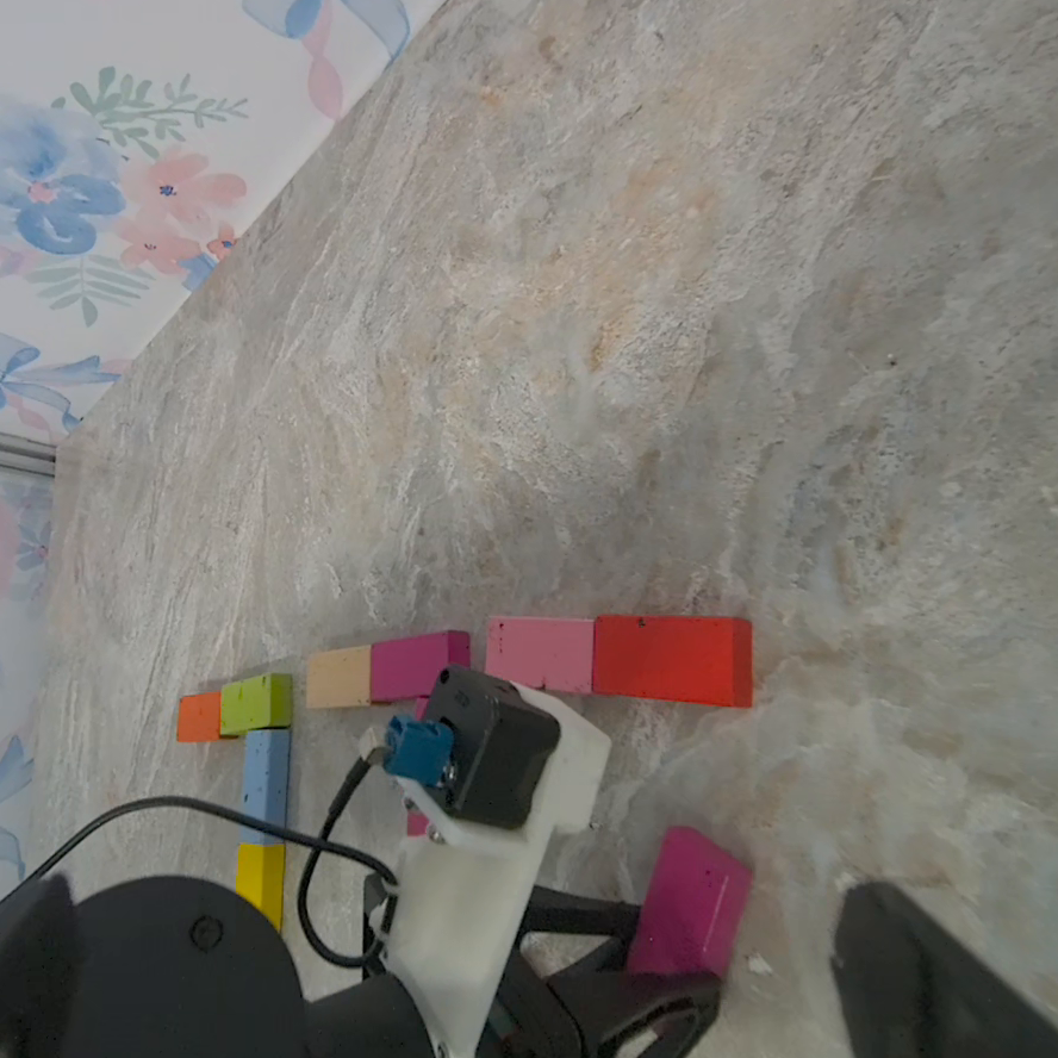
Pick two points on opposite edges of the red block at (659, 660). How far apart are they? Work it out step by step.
Real size ≈ 6.4 cm
Opposite edges: (593, 659), (752, 662)
Size in pixels = √((752 − 593)² + (662 − 659)²) = 159 px
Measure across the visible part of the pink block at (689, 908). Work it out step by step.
Real size ≈ 3.2 cm
Opposite edges: (647, 896), (739, 923)
Size in pixels = √((739 − 647)² + (923 − 896)²) = 96 px
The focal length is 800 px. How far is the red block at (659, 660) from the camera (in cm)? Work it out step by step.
Distance = focal length × real size ÷ size in pixels = 800 × 6.4 ÷ 159 = 32.2 cm
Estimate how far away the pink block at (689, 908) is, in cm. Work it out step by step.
Distance = focal length × real size ÷ size in pixels = 800 × 3.2 ÷ 96 = 26.7 cm
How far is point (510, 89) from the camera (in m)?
0.473
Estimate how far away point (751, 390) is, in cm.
32.3
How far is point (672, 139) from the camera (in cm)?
37.9
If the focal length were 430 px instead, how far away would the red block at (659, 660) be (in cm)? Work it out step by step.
Distance = focal length × real size ÷ size in pixels = 430 × 6.4 ÷ 159 = 17.3 cm
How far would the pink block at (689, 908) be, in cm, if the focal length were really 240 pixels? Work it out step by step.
Distance = focal length × real size ÷ size in pixels = 240 × 3.2 ÷ 96 = 8.0 cm
